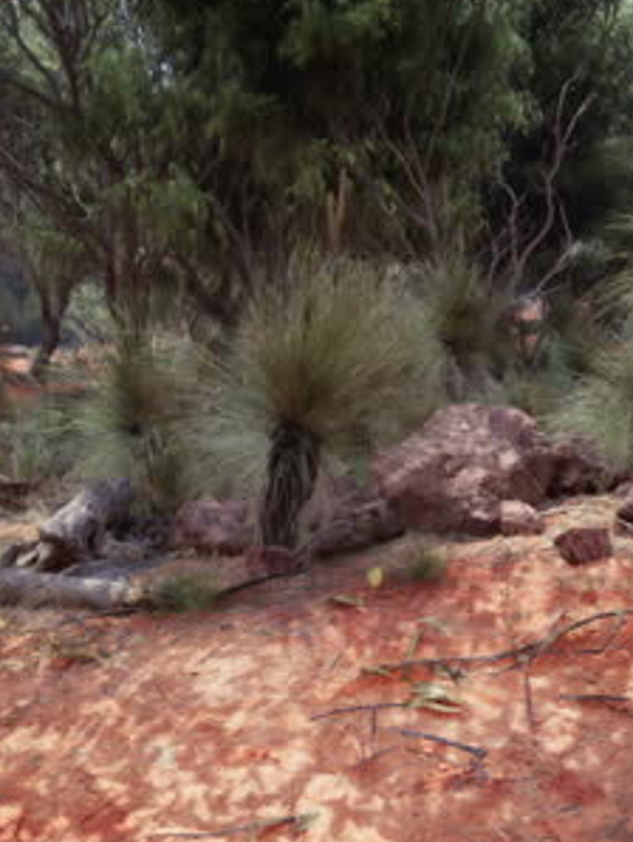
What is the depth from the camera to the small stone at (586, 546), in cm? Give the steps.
Opposite edges: (554, 546), (613, 546)
True span across the line of sight ≈ 23.4 cm
Apparent span = 613 − 554 = 59 px
Focal length ≈ 910 px
Depth = focal length × true span ÷ apparent span = 910 × 23.4 ÷ 59 = 360.9 cm
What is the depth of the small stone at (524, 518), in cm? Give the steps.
Opposite edges: (499, 519), (543, 519)
True span across the line of sight ≈ 20.5 cm
Apparent span = 543 − 499 = 44 px
Depth = focal length × true span ÷ apparent span = 910 × 20.5 ÷ 44 = 424.0 cm
